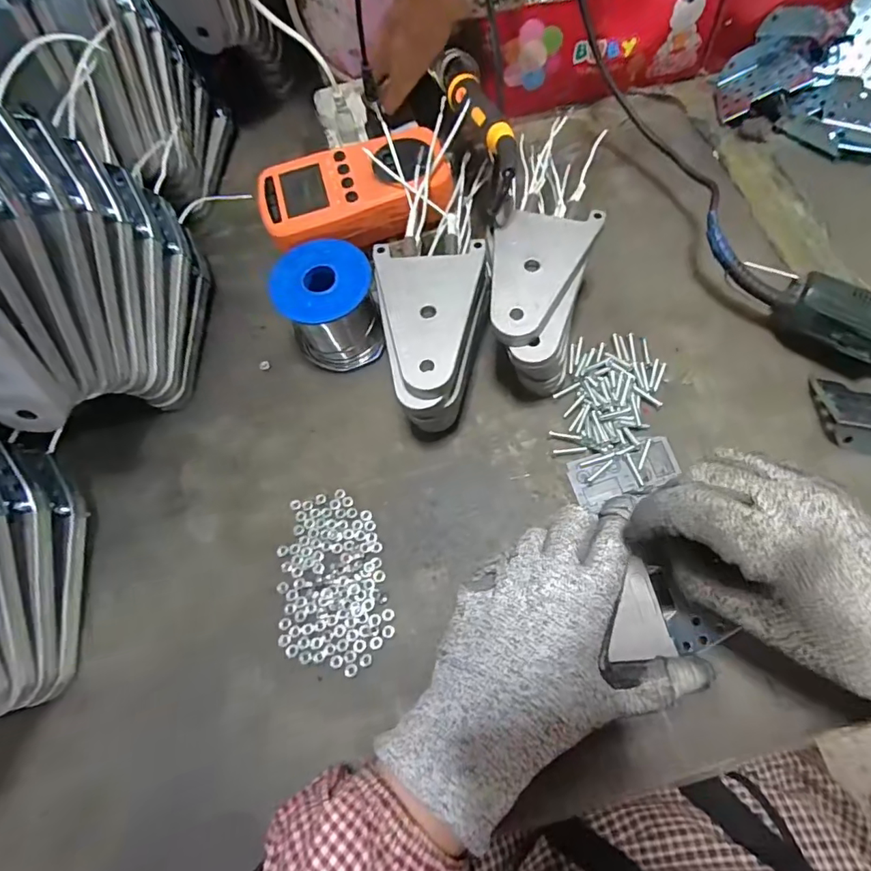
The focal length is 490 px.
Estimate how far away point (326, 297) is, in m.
0.30
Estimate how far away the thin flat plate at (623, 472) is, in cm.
31.1
